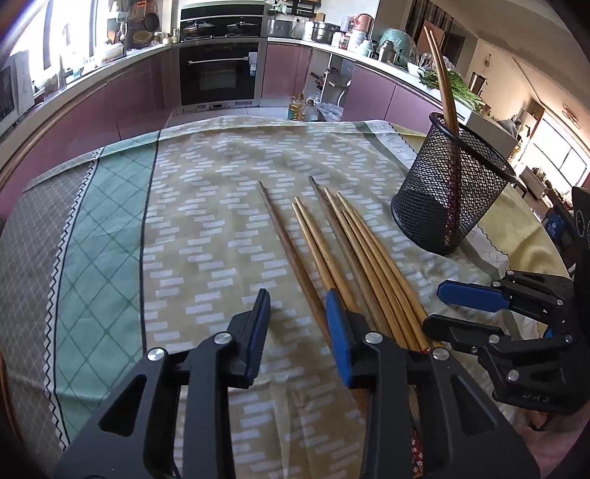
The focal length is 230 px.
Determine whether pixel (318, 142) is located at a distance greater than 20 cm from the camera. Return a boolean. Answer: true
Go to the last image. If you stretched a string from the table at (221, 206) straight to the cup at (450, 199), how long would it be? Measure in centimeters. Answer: 17.2
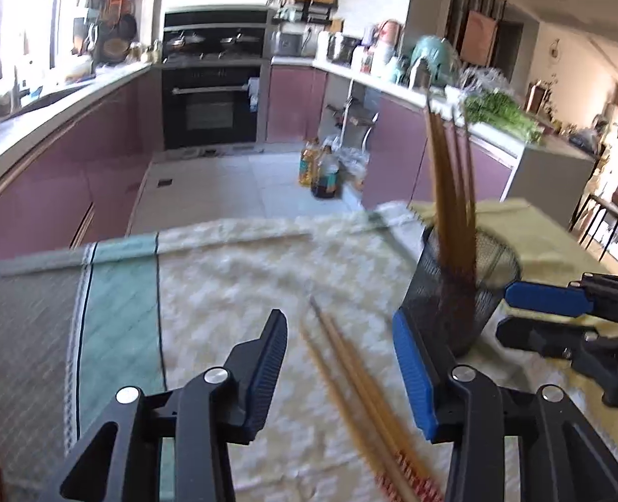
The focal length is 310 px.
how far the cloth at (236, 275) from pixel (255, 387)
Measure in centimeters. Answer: 23.3
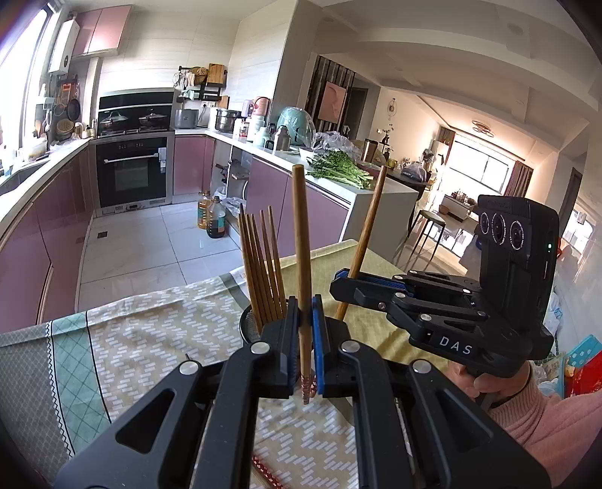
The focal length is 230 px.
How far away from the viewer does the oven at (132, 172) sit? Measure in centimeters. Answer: 167.6
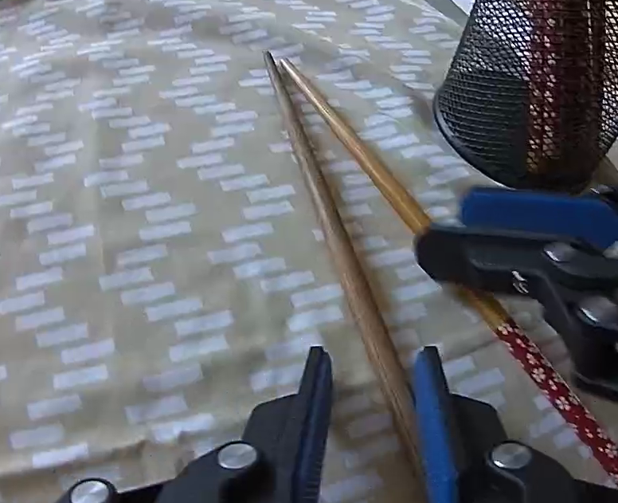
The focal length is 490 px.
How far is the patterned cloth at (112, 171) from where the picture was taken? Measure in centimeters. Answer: 15.8
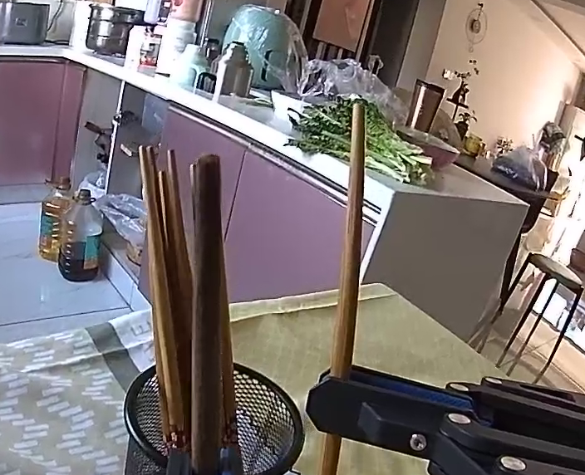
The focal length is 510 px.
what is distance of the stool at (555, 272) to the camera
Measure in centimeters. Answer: 222.6
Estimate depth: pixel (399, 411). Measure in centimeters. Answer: 14.5
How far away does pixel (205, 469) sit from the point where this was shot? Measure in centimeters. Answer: 10.2
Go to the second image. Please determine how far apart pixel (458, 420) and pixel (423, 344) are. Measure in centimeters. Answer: 3.2
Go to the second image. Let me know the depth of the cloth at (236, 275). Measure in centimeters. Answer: 30.4
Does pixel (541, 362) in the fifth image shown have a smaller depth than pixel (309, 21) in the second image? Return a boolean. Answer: false
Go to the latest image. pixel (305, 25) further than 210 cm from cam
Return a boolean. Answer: true
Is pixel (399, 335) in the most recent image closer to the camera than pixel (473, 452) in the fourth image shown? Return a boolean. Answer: false
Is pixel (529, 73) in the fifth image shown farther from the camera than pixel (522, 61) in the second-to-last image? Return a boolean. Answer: true
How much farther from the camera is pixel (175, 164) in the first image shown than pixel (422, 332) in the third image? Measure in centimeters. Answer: 8.2
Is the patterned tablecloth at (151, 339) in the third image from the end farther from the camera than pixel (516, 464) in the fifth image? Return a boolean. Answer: true
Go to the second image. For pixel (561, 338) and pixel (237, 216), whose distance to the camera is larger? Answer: pixel (237, 216)
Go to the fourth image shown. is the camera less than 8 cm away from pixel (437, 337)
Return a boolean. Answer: false
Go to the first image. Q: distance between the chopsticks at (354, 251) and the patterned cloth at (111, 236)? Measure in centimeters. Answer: 18.5
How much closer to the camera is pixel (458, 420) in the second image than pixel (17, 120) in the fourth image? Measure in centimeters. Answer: 10.6
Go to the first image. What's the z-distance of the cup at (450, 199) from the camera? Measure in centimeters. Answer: 13.8
